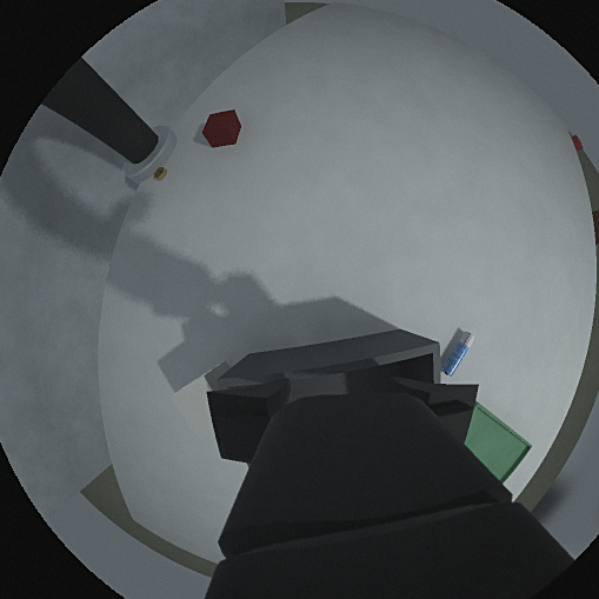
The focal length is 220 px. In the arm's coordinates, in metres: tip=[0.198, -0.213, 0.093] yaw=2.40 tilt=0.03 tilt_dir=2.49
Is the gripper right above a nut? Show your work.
Nut: pixel (160, 173)
Spot straight below the gripper: (331, 354)
Gap right in the picture ~ -0.212 m
Gap up in the picture ~ 0.212 m
Picture right, in the arm's axes = (cos(yaw), sin(yaw)) = (cos(2.40), sin(2.40)) = (-0.737, 0.675)
Picture up, in the arm's axes = (-sin(yaw), cos(yaw)) = (-0.675, -0.737)
Move = gap right * picture right + gap up * picture up = -0.212 * (-0.737, 0.675) + 0.212 * (-0.675, -0.737) = (0.013, -0.299) m
Target = tip + move = (0.198, -0.213) + (0.013, -0.299) = (0.211, -0.512) m
Length of the move = sqrt(0.013**2 + (-0.299)**2) = 0.299 m
Lined up (within 0.02 m)? 0.299 >= 0.02, so no
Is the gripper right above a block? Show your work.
Block: pixel (197, 400)
Spot straight below the gripper: (331, 354)
Gap right in the picture ~ -0.117 m
Gap up in the picture ~ -0.034 m
Picture right, in the arm's axes = (cos(yaw), sin(yaw)) = (cos(2.40), sin(2.40)) = (-0.737, 0.675)
Picture up, in the arm's axes = (-sin(yaw), cos(yaw)) = (-0.675, -0.737)
Move = gap right * picture right + gap up * picture up = -0.117 * (-0.737, 0.675) + (-0.034) * (-0.675, -0.737) = (0.109, -0.054) m
Target = tip + move = (0.198, -0.213) + (0.109, -0.054) = (0.307, -0.267) m
Length of the move = sqrt(0.109**2 + (-0.054)**2) = 0.122 m
Lined up (within 0.02 m)? 0.122 >= 0.02, so no
